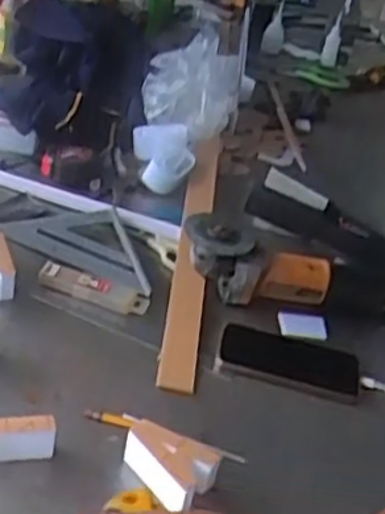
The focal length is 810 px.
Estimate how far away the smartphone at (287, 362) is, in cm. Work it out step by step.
Opposite edges: (218, 345), (359, 380)
True size across the view ≈ 16.8 cm
Size in pixels = √((359 − 218)² + (380 − 345)²) = 145 px
Distance = focal length × true size ÷ size in pixels = 810 × 16.8 ÷ 145 = 93.8 cm
